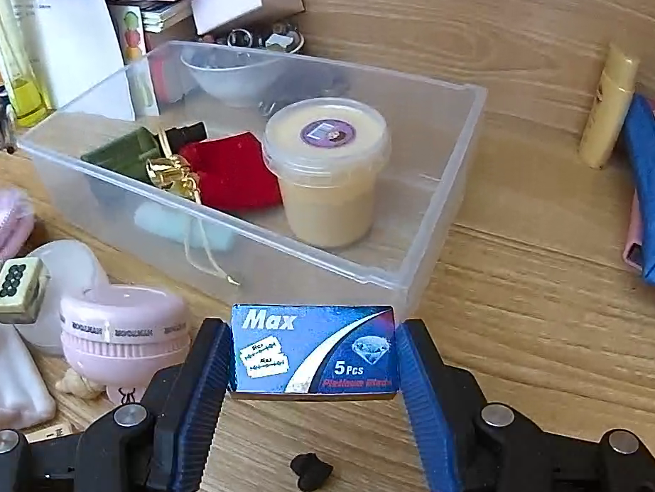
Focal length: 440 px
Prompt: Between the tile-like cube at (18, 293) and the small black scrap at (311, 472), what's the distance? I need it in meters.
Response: I get 0.164 m.

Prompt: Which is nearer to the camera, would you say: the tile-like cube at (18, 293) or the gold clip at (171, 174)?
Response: The tile-like cube, by the look of it.

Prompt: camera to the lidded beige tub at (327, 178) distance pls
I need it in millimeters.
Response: Roughly 210 mm.

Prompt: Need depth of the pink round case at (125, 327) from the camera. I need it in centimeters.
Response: 16.0 cm.

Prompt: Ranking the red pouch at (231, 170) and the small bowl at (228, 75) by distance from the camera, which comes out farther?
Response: the small bowl

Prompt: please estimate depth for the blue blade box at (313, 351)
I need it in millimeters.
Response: Its depth is about 113 mm.

